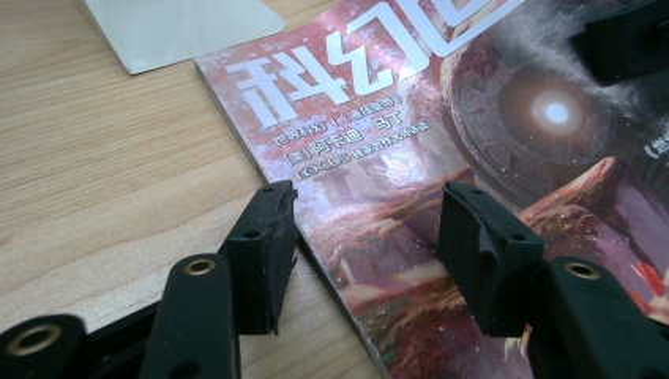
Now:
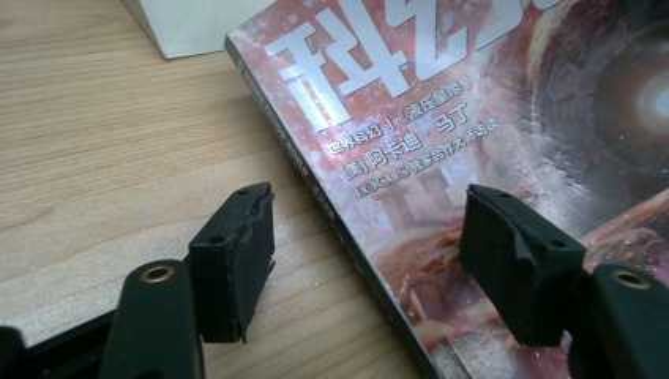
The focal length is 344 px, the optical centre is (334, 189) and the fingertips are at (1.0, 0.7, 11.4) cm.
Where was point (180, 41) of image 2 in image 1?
[145, 55]
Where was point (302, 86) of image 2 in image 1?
[256, 93]
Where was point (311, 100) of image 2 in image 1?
[263, 103]
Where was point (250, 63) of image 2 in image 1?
[211, 80]
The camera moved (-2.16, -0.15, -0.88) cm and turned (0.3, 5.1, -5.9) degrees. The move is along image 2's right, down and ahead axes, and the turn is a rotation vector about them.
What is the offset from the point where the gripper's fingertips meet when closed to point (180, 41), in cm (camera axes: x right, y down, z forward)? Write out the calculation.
Match in image 1: (145, 55)
Lens distortion: small
Without the rotation = (145, 55) rotated by (-0.3, -5.1, 5.9) degrees = (119, 29)
Parallax in x = 119 - 180 = -61 px
Pixels from centre = 119 - 334 = -215 px
Depth = (focal length * move right - pixels from centre * move ahead) / parallax = (344 * (-2.16) - (-215) * (-0.88)) / (-61) = (-743.04 - 189.2) / (-61) = -932.24 / (-61) = 15.3 cm
Right of the camera = (x - centre x) * depth / focal length = (180 - 334) * 15.3 / 344 = -6.8 cm
Down from the camera = (y - centre y) * depth / focal length = (41 - 189) * 15.3 / 344 = -6.6 cm
Offset = (right, down, depth) - fingertips = (-6.8, -6.6, 15.3) - (1.0, 0.7, 11.4) = (-7.8, -7.3, 3.9) cm
If I closed now, would that point be between the fingertips? no
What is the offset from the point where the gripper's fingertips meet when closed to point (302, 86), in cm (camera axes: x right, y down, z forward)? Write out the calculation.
Match in image 1: (256, 93)
Lens distortion: small
Without the rotation = (256, 93) rotated by (-0.3, -5.1, 5.9) degrees = (234, 83)
Parallax in x = 234 - 302 = -68 px
Pixels from centre = 234 - 334 = -100 px
Depth = (focal length * move right - pixels from centre * move ahead) / parallax = (344 * (-2.16) - (-100) * (-0.88)) / (-68) = (-743.04 - 88) / (-68) = -831.04 / (-68) = 12.2 cm
Right of the camera = (x - centre x) * depth / focal length = (302 - 334) * 12.2 / 344 = -1.1 cm
Down from the camera = (y - centre y) * depth / focal length = (86 - 189) * 12.2 / 344 = -3.7 cm
Offset = (right, down, depth) - fingertips = (-1.1, -3.7, 12.2) - (1.0, 0.7, 11.4) = (-2.1, -4.4, 0.8) cm
If I closed now, would that point be between the fingertips? no
